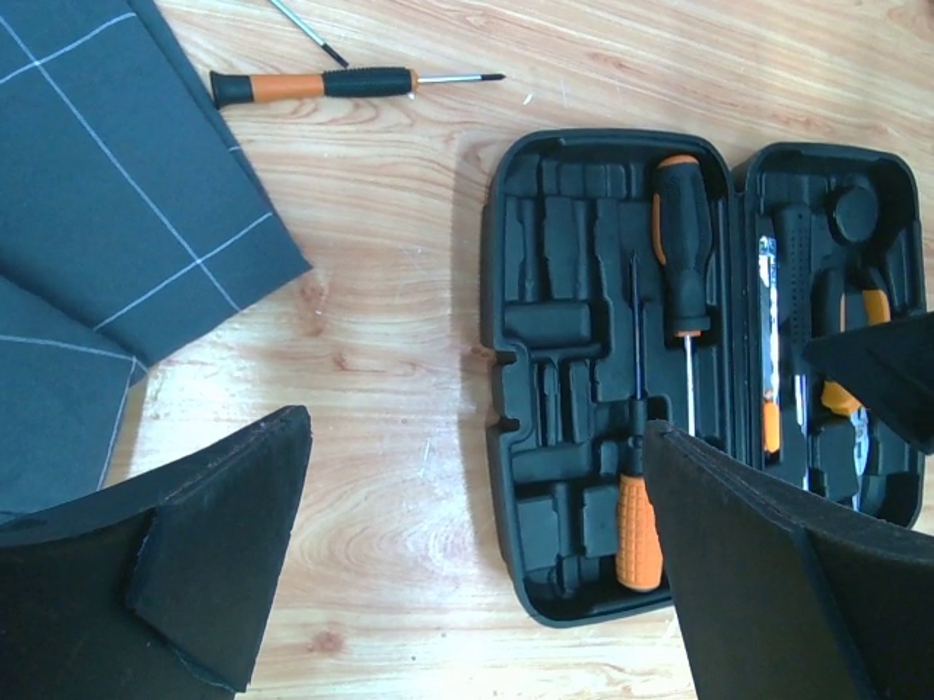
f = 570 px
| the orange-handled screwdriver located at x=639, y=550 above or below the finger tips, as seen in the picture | below |
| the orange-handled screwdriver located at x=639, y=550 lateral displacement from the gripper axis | 88 millimeters to the right |
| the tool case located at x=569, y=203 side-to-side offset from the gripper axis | 45 millimeters to the right |
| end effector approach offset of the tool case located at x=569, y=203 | 166 millimeters |
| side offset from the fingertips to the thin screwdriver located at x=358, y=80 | 59 millimeters to the left |
